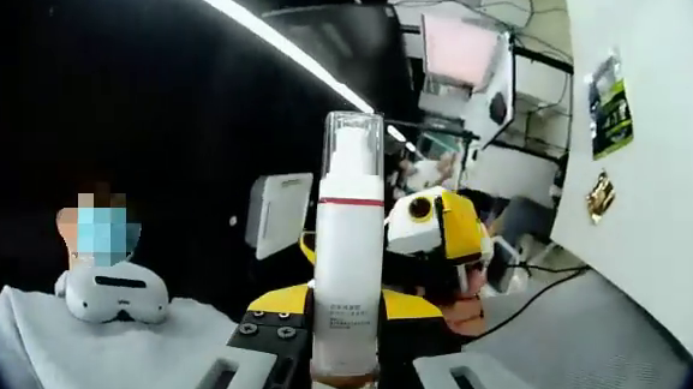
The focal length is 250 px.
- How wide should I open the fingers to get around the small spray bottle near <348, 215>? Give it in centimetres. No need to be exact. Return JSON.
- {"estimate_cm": 3}
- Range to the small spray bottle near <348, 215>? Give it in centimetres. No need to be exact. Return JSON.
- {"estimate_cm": 10}
